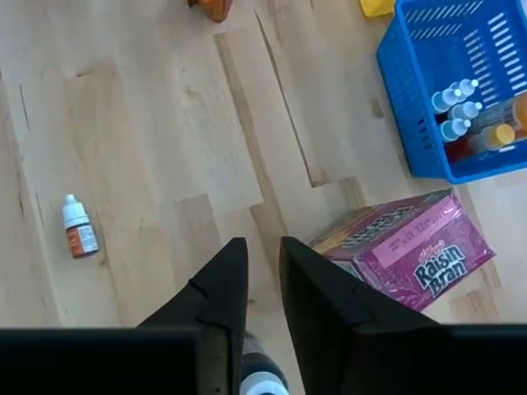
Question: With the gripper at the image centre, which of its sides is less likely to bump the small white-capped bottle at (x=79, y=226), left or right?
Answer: Right

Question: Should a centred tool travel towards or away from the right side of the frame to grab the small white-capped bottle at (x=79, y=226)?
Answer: Away from

